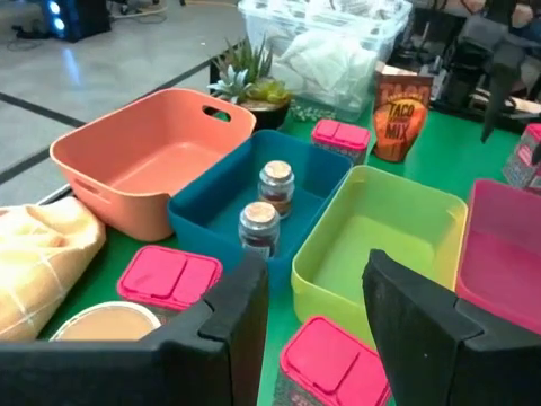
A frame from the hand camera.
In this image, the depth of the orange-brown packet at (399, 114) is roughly 518 millimeters.
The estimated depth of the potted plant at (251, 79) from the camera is 538 millimeters.
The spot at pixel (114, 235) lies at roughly 406 millimeters from the camera.
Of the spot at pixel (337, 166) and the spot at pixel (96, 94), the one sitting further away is the spot at pixel (96, 94).
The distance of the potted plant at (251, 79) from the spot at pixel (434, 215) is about 318 millimeters.
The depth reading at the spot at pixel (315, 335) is 249 millimeters.
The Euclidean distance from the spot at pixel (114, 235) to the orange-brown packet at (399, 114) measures 408 millimeters.
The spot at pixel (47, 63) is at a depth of 2854 millimeters.
